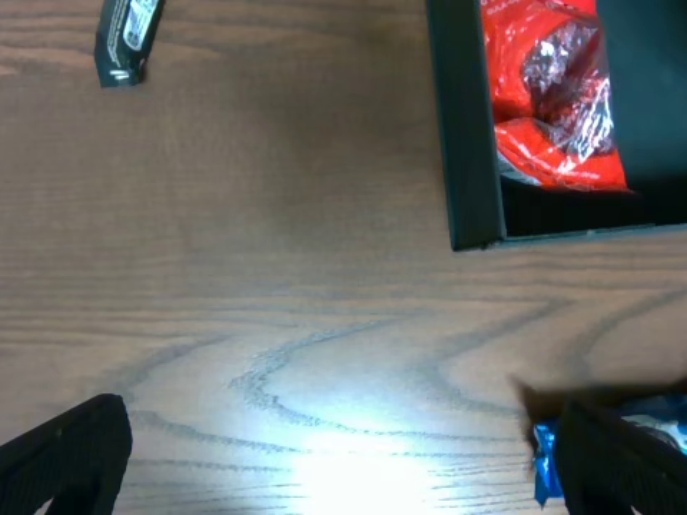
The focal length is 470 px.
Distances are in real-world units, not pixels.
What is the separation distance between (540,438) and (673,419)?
76mm

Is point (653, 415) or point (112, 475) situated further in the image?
point (653, 415)

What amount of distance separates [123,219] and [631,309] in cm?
33.4

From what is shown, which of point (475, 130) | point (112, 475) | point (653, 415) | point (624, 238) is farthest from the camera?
point (624, 238)

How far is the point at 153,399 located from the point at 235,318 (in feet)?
0.240

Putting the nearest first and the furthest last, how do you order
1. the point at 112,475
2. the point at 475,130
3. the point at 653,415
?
1. the point at 112,475
2. the point at 475,130
3. the point at 653,415

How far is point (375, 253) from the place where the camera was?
0.981ft

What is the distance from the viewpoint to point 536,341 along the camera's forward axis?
30.0cm

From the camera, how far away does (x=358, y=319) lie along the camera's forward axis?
0.976ft

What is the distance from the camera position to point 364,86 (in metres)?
0.302

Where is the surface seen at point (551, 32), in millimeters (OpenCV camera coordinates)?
(111, -120, 248)

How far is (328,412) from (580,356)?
0.167 meters

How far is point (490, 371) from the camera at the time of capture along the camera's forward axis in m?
0.299

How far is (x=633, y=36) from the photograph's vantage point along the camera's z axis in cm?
30.5

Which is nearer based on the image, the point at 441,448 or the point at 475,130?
the point at 475,130

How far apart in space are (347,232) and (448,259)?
0.222 feet

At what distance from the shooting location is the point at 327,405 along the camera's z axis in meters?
0.295

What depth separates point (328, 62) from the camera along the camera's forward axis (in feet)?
0.992

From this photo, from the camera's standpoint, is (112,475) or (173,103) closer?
(112,475)

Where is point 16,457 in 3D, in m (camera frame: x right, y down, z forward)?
(-0.048, 0.029, 0.067)

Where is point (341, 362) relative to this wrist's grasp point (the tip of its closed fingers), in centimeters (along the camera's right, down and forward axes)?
(0.1, 3.3, 20.1)

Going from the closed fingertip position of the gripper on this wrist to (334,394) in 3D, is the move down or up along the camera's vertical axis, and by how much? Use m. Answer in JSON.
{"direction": "down", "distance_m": 0.053}

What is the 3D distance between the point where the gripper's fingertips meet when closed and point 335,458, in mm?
220

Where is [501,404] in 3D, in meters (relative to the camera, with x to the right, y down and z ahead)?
(0.101, 0.094, 0.298)

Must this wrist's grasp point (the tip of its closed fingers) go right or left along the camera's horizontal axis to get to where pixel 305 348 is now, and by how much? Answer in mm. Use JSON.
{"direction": "left", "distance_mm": 22}

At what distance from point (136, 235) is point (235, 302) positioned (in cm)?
7.7

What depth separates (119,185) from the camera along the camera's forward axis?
296 mm
